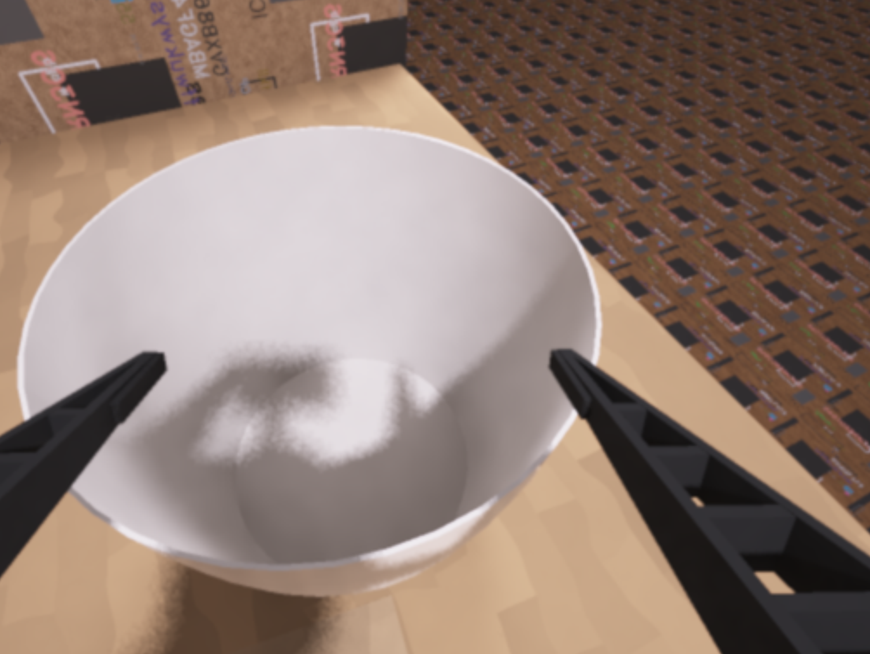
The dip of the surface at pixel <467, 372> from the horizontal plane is 77°.
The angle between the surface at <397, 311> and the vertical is 13°.
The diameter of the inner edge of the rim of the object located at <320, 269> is 23 cm.
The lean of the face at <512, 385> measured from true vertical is 11°.
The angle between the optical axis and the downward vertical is 38°.
